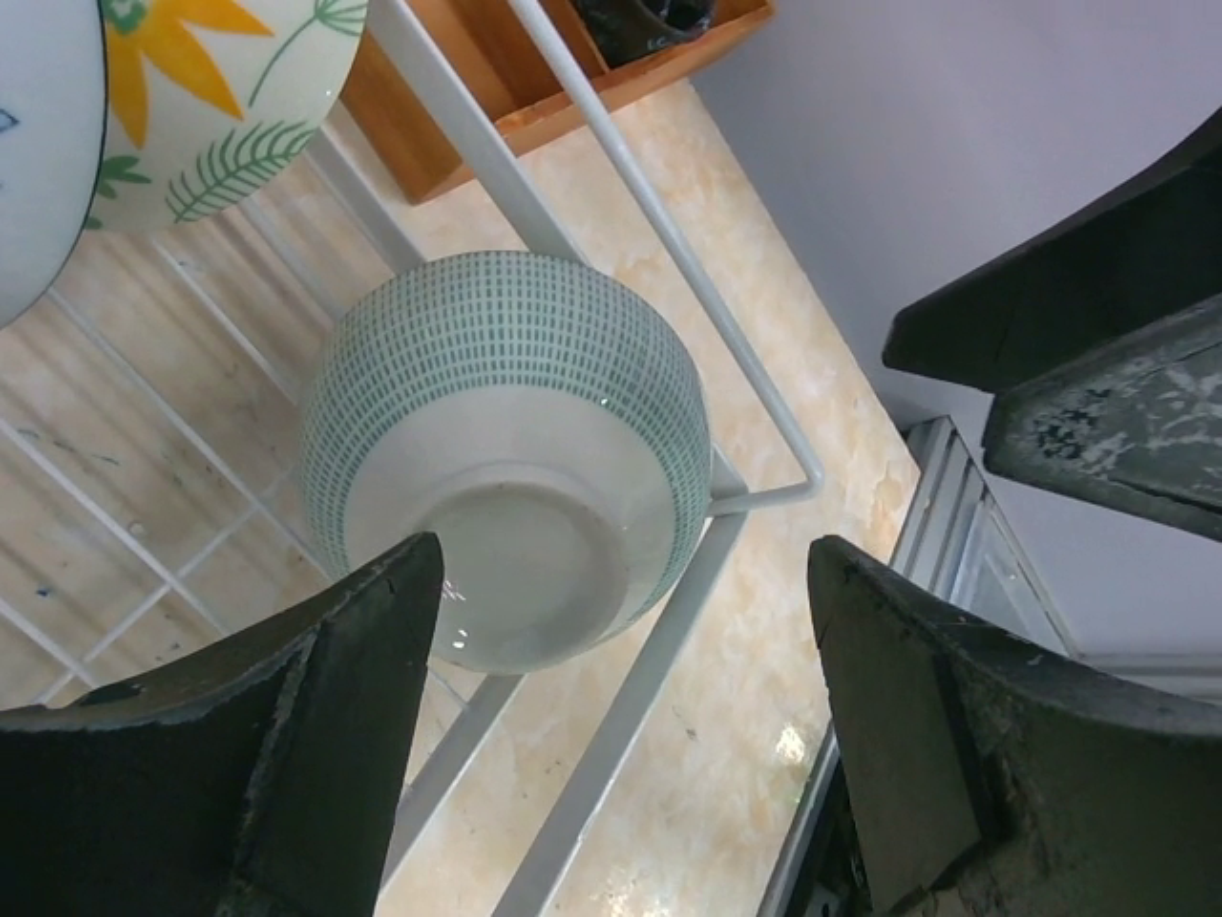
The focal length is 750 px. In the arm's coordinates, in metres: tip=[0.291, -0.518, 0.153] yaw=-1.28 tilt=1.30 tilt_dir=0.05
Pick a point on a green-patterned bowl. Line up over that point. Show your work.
Green-patterned bowl: pixel (508, 459)
Spot straight below the gripper: (582, 566)
Gap right in the picture ≈ -0.021 m
Gap up in the picture ≈ 0.019 m
Picture right, in the arm's axes = (cos(yaw), sin(yaw)) = (cos(-1.28), sin(-1.28)) = (0.287, -0.958)
Picture up, in the arm's axes = (-sin(yaw), cos(yaw)) = (0.958, 0.287)
Move = gap right × picture right + gap up × picture up = -0.021 × (0.287, -0.958) + 0.019 × (0.958, 0.287) = (0.012, 0.026) m
Target = tip + move = (0.291, -0.518) + (0.012, 0.026) = (0.303, -0.492) m
Length of the move = √(0.012² + 0.026²) = 0.029 m
Lined up already (within 0.02 m)? 0.029 ≥ 0.02, so no
